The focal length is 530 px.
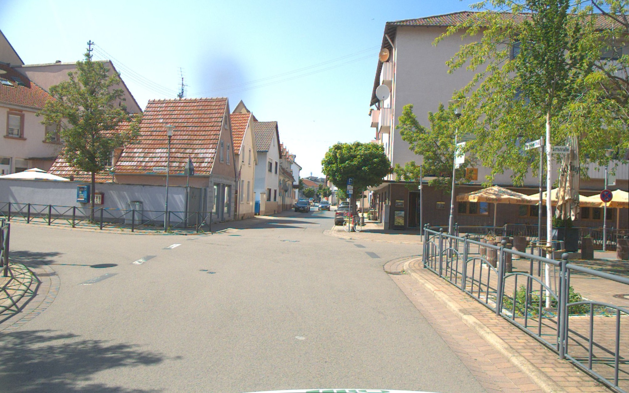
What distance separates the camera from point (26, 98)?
40.4m

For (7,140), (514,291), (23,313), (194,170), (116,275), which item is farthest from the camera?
(7,140)

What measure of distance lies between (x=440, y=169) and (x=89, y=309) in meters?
22.0

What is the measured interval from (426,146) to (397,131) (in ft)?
13.4

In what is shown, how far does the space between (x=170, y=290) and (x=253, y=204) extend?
34363mm

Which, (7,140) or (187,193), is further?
(7,140)

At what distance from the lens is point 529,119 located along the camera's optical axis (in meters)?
14.5

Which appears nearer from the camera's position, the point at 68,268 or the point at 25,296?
the point at 25,296

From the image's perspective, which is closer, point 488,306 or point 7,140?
point 488,306

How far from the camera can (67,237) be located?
1988cm

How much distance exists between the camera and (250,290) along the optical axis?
31.3 feet

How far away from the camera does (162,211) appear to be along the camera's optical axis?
26.8 meters

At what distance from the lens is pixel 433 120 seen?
92.4ft

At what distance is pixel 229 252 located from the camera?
1576 centimetres

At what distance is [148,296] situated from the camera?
9.09 m

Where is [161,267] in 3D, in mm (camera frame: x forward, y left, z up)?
(12717, 3808, -1700)

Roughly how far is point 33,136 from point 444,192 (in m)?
30.6

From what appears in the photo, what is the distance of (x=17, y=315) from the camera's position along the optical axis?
305 inches

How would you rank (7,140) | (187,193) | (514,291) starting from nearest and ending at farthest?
(514,291) < (187,193) < (7,140)

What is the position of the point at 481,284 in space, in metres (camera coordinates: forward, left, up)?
(10.04, -3.07, -1.65)

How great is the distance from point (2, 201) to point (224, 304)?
2695 cm

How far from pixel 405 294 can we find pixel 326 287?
4.84 ft

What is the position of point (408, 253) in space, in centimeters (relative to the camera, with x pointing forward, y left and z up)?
(1715, -286, -187)
